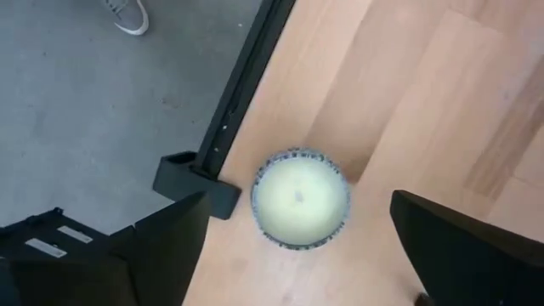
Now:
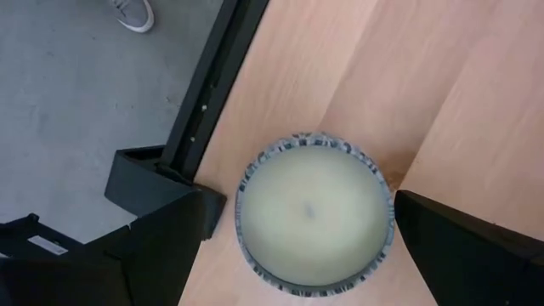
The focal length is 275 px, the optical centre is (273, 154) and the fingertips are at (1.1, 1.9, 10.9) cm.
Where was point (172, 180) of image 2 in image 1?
[203, 178]
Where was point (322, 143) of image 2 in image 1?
[306, 155]
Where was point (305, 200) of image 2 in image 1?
[297, 191]
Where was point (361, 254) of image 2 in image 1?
[330, 223]
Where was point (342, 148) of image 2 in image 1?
[318, 158]
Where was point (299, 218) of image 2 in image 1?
[293, 203]
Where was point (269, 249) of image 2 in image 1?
[273, 222]
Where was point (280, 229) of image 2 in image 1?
[281, 209]
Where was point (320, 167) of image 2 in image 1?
[305, 171]
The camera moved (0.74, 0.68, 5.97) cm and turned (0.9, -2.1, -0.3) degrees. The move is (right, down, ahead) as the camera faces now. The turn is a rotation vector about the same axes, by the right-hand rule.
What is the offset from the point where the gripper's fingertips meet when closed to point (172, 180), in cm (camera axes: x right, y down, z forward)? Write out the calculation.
Match in image 1: (203, 178)
Lens distortion: small
Without the rotation = (203, 178) rotated by (-0.9, 2.1, 0.3) degrees = (213, 182)
Disparity in x = 213 - 172 = 41 px
Pixels from centre = 213 - 273 = -60 px
Depth = (focal length × move right - pixels from centre × move ahead) / disparity = (275 × 0.74 - (-60) × 5.97) / 41 = (203.5 - (-358.2)) / 41 = 561.7 / 41 = 13.7 cm
Right of the camera = (x - centre x) × depth / focal length = (172 - 273) × 13.7 / 275 = -5.0 cm
Down from the camera = (y - centre y) × depth / focal length = (180 - 154) × 13.7 / 275 = 1.3 cm
Offset = (right, down, depth) - fingertips = (-5.0, 1.3, 13.7) - (1.1, 1.9, 10.9) = (-6.1, -0.6, 2.8) cm
Between the fingers? no
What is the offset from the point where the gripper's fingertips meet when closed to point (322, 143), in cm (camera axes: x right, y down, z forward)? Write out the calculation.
Match in image 1: (306, 155)
Lens distortion: small
Without the rotation = (306, 155) rotated by (-0.9, 2.1, 0.3) degrees = (316, 160)
Disparity in y = 160 - 143 = 17 px
Pixels from centre = 160 - 154 = 6 px
Depth = (focal length × move down - pixels from centre × move ahead) / disparity = (275 × 0.68 - 6 × 5.97) / 17 = (187 - 35.82) / 17 = 151.18 / 17 = 8.9 cm
Right of the camera = (x - centre x) × depth / focal length = (322 - 273) × 8.9 / 275 = 1.6 cm
Down from the camera = (y - centre y) × depth / focal length = (143 - 154) × 8.9 / 275 = -0.4 cm
Offset = (right, down, depth) - fingertips = (1.6, -0.4, 8.9) - (1.1, 1.9, 10.9) = (0.5, -2.3, -2.0) cm
Between the fingers? no
